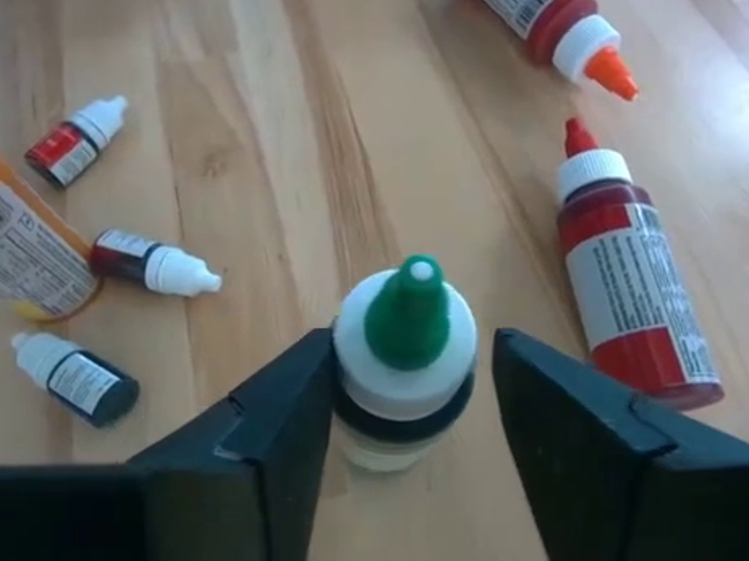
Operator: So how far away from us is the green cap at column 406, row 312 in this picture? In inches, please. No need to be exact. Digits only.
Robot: 3
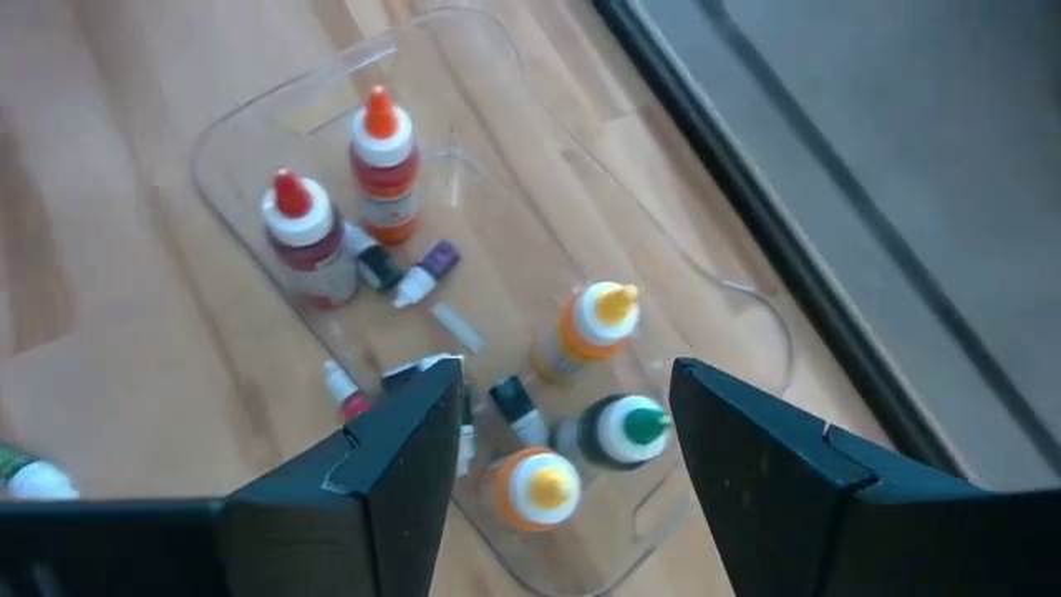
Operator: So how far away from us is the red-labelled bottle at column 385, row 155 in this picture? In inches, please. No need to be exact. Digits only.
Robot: 10
